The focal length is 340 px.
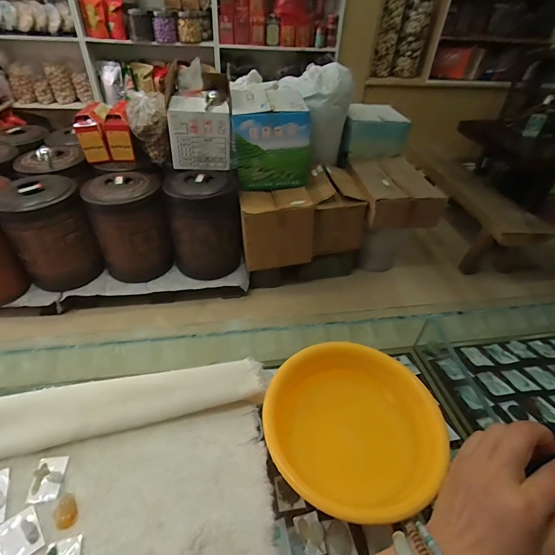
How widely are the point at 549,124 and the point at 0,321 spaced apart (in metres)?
3.54

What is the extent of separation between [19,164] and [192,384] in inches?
79.82

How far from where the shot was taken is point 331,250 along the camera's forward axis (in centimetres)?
230.8

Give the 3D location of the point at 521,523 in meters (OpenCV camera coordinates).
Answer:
(0.170, 0.171, 0.237)

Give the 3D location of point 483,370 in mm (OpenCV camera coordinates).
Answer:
(543, 246, 897)

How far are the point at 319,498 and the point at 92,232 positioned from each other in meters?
1.83

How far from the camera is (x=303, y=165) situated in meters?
1.83

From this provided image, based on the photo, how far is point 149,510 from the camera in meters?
0.51

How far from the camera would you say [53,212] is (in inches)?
65.38

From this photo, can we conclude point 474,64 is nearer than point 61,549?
No

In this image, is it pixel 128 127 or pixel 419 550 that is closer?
pixel 419 550

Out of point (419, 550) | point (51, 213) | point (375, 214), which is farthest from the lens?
point (375, 214)

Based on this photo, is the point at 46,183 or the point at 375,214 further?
the point at 375,214

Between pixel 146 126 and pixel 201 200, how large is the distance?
508mm

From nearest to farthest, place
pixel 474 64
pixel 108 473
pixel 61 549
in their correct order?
1. pixel 61 549
2. pixel 108 473
3. pixel 474 64

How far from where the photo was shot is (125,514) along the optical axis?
1.661 ft

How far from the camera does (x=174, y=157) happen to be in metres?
1.82

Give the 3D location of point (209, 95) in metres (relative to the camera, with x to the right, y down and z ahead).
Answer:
(-0.345, -0.928, 1.731)

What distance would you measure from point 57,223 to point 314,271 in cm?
152.3

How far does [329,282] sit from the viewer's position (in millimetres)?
2455

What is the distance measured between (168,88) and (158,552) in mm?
1892

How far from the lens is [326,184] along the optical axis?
1.94 m

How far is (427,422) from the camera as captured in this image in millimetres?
582
